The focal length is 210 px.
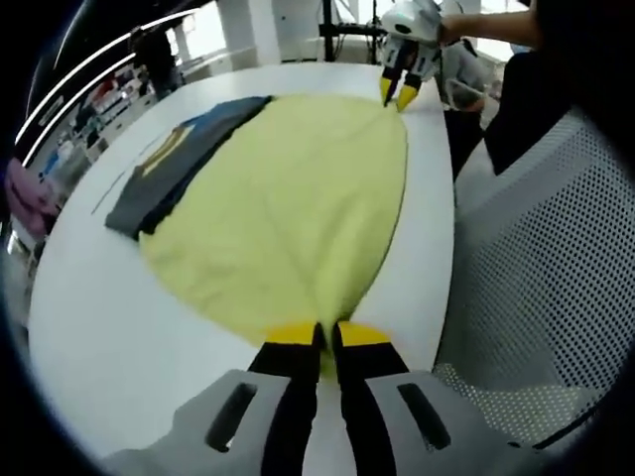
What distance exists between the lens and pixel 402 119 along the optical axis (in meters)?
0.255

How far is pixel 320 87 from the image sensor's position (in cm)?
34.5

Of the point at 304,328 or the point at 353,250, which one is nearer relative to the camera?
the point at 304,328

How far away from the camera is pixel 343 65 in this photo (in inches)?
18.52

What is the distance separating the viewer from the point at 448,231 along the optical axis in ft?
0.513

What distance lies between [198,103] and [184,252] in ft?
1.631

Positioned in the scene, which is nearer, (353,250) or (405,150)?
(353,250)

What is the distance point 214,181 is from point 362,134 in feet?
0.591

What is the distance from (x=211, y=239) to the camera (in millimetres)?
160

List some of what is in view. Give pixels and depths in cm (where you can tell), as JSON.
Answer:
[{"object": "soft pale-yellow cloth garment", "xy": [288, 208], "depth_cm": 17.4}, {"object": "white round-edged bench", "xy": [89, 327]}]

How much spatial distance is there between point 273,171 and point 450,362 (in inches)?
8.86

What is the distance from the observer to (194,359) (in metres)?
0.107

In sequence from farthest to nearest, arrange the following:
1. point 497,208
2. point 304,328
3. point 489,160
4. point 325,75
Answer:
point 325,75
point 489,160
point 497,208
point 304,328

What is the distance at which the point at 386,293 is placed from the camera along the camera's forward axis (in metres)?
0.134

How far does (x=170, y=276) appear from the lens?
5.54 inches

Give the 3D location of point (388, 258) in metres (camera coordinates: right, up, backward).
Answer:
(0.045, -0.018, -0.148)

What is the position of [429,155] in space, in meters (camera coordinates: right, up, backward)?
(0.118, 0.090, -0.211)

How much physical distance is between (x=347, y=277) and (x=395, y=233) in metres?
0.053
